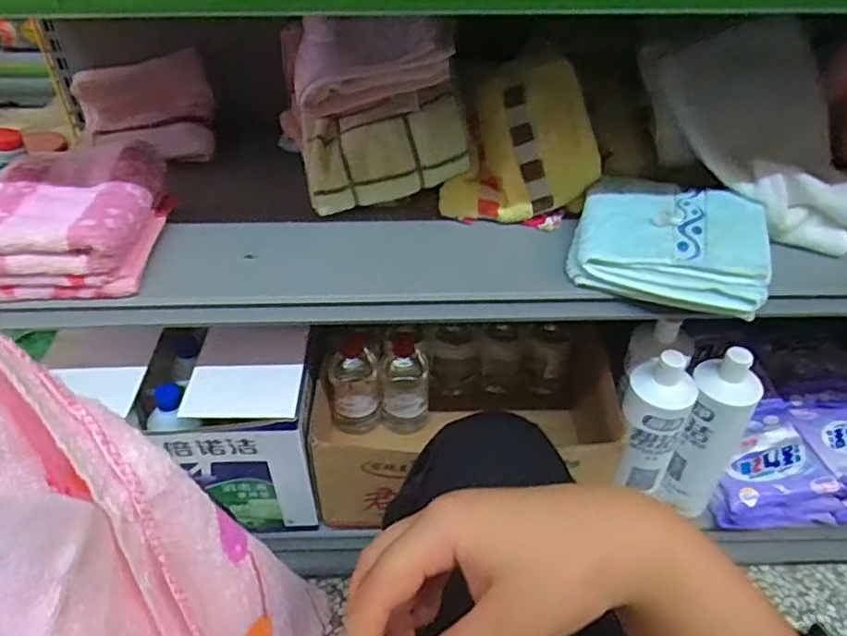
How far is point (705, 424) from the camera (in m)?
0.73
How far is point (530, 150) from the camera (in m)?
0.65
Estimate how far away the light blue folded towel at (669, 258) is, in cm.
62.8
